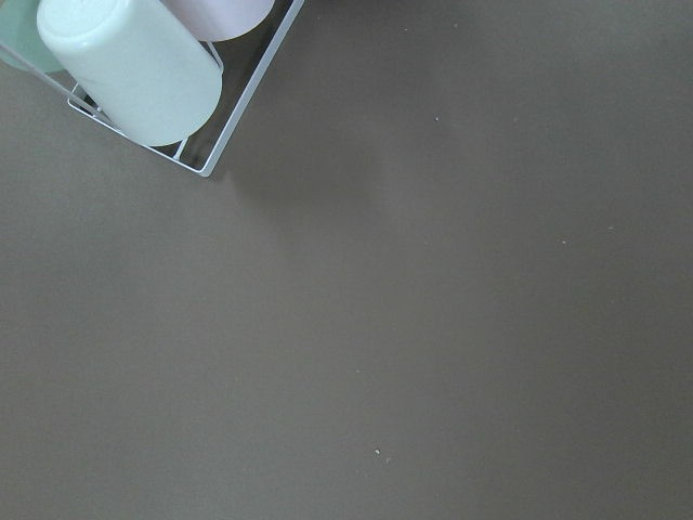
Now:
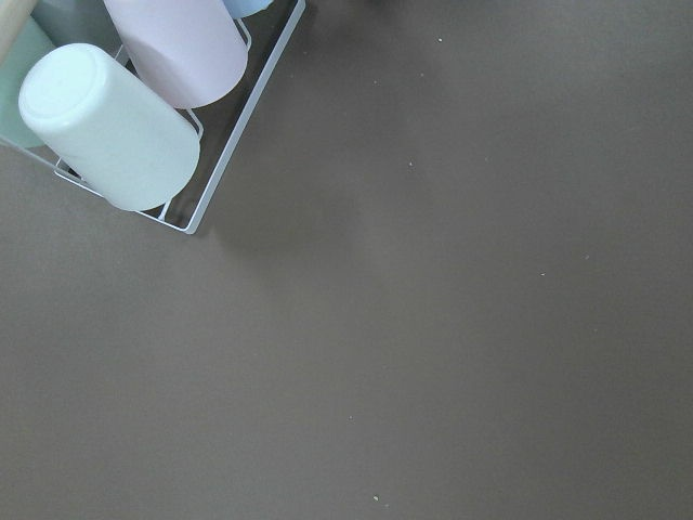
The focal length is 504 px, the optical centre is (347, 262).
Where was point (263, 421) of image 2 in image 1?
[269, 370]
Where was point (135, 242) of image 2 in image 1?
[148, 181]
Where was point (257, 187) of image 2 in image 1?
[276, 133]
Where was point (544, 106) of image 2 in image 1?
[580, 67]
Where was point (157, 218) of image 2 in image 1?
[172, 157]
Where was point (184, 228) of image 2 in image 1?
[199, 169]
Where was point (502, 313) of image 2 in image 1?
[519, 279]
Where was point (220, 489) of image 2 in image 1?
[222, 432]
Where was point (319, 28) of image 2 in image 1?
out of view
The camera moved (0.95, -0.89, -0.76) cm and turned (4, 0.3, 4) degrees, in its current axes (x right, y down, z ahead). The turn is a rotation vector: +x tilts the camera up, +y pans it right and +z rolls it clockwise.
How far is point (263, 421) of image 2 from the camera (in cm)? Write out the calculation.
In image 1: (269, 370)
Lens distortion: small
Corrected for the turn = (269, 370) rotated by (-4, -0.3, -4) degrees = (274, 413)
Parallax in x = 274 - 263 = 11 px
Pixels from centre = 274 - 347 = -73 px
Depth = (focal length × move right - pixels from centre × move ahead) / parallax = (504 × 0.95 - (-73) × (-0.76)) / 11 = (478.8 - 55.48) / 11 = 423.32 / 11 = 38.5 cm
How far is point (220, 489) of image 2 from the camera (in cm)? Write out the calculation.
In image 1: (222, 432)
Lens distortion: small
Corrected for the turn = (222, 432) rotated by (-4, -0.3, -4) degrees = (230, 481)
Parallax in x = 230 - 220 = 10 px
Pixels from centre = 230 - 347 = -117 px
Depth = (focal length × move right - pixels from centre × move ahead) / parallax = (504 × 0.95 - (-117) × (-0.76)) / 10 = (478.8 - 88.92) / 10 = 389.88 / 10 = 39.0 cm
